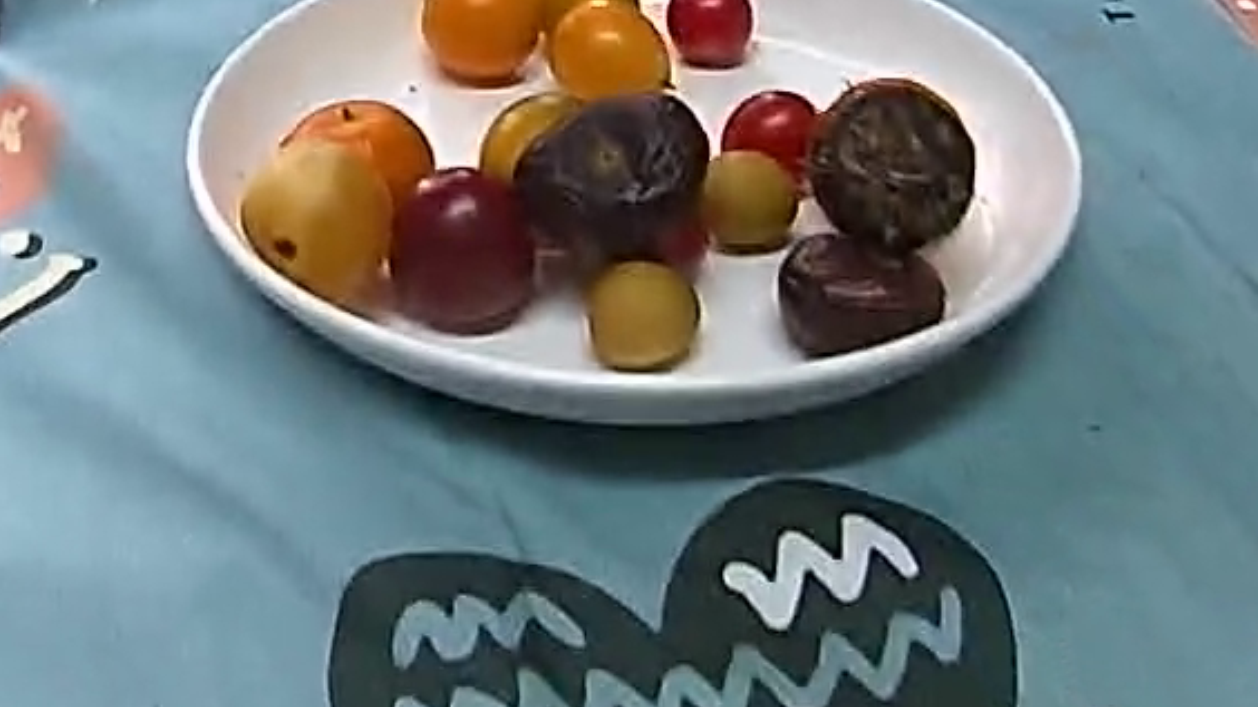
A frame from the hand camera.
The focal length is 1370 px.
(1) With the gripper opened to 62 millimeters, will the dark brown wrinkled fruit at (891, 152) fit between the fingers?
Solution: Yes
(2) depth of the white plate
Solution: Roughly 456 millimeters
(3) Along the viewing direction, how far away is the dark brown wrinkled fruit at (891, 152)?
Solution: Roughly 318 millimeters
